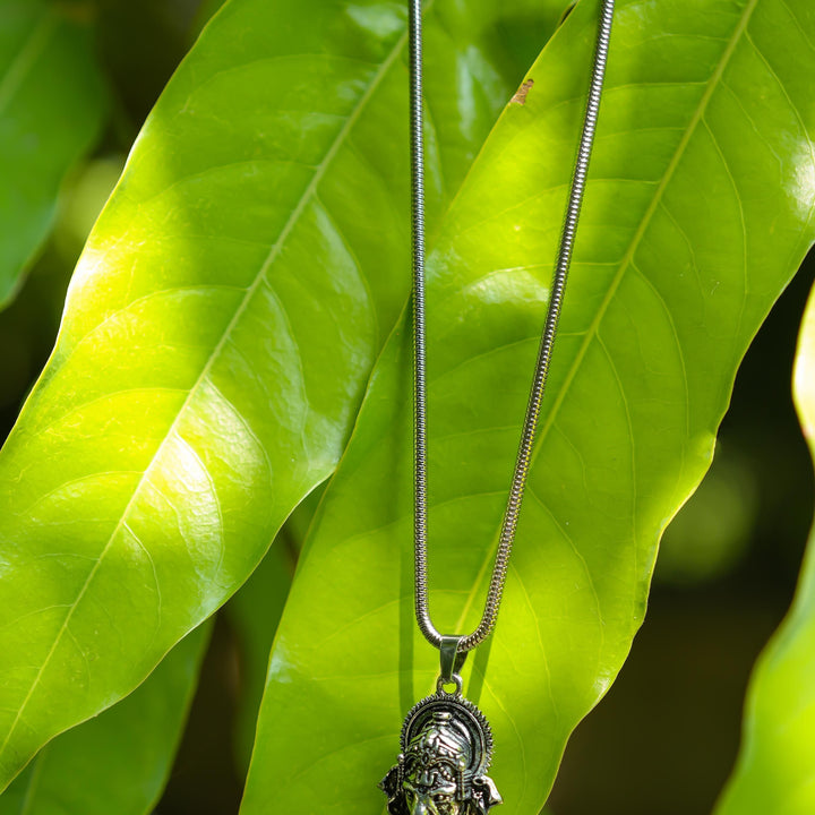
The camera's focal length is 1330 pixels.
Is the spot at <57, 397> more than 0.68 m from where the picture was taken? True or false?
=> False.
